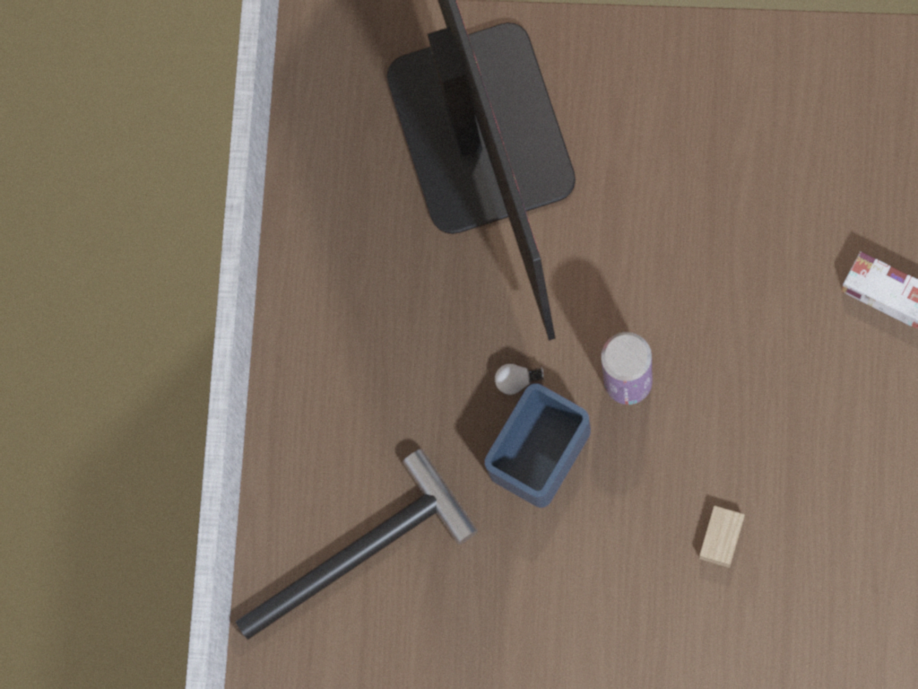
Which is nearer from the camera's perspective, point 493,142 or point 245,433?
point 493,142

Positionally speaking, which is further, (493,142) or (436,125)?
(436,125)

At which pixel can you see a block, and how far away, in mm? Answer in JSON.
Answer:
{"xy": [722, 536], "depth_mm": 2934}

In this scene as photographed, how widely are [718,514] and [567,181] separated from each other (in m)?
0.416

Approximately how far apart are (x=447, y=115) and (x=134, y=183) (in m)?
1.074

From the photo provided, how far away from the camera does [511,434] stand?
9.723 feet

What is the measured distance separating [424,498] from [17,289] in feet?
4.081

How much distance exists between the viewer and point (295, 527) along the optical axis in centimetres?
299.7

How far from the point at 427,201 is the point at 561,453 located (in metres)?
0.326

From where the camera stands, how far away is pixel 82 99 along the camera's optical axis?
4078mm

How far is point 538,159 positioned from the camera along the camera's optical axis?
3059 millimetres

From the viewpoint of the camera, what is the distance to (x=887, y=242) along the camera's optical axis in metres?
3.017

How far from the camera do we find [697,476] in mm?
2975

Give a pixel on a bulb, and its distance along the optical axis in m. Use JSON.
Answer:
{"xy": [516, 378], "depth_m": 2.983}

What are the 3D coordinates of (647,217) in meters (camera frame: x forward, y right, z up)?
(3.044, 0.212, 0.143)

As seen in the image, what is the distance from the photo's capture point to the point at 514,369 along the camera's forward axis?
298.7cm

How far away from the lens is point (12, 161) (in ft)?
13.334

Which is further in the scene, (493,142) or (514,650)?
(514,650)

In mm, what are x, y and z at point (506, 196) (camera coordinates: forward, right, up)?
(2806, 49, 153)
